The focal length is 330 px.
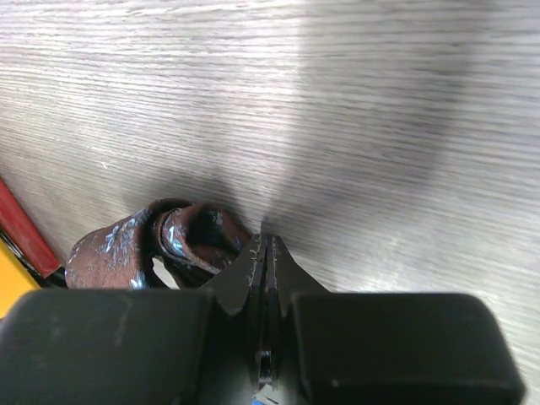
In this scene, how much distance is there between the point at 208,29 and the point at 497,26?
0.076m

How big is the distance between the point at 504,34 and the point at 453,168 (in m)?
0.035

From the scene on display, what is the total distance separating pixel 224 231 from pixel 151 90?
64 millimetres

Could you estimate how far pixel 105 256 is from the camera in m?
0.140

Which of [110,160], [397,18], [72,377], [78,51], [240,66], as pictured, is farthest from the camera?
[110,160]

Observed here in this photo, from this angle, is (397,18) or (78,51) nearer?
(397,18)

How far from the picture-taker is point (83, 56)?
0.447ft

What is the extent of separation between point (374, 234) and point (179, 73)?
92mm

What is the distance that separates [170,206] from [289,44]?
0.284 feet

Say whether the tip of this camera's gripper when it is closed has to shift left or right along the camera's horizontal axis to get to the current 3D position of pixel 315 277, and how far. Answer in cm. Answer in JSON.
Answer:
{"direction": "right", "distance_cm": 2.3}

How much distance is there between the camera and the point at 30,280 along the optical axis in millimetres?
306

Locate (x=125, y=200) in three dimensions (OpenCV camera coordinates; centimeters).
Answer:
(-8.7, -0.1, 19.7)

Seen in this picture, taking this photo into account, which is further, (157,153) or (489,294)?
(157,153)

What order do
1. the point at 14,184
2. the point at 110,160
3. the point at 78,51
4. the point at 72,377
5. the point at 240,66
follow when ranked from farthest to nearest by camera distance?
the point at 14,184 > the point at 110,160 > the point at 78,51 > the point at 240,66 > the point at 72,377

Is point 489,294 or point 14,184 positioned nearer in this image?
point 489,294

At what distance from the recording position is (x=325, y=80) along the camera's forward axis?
0.094 meters

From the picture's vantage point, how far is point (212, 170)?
0.142m

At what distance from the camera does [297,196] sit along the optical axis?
0.418ft

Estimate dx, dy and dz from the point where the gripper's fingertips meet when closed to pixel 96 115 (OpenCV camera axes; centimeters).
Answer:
(-8.1, -6.0, 0.8)

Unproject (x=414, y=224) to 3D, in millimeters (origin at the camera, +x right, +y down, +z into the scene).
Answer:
(48, 7, 110)

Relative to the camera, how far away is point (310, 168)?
0.381ft

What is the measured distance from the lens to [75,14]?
12.4 cm

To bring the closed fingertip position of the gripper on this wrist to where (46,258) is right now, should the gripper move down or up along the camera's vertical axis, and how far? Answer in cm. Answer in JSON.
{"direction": "down", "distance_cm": 4.1}

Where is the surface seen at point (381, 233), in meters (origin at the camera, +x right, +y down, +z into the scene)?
(0.040, 0.011, 0.119)

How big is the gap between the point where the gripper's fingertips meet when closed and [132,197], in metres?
0.090

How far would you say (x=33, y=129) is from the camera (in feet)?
0.646
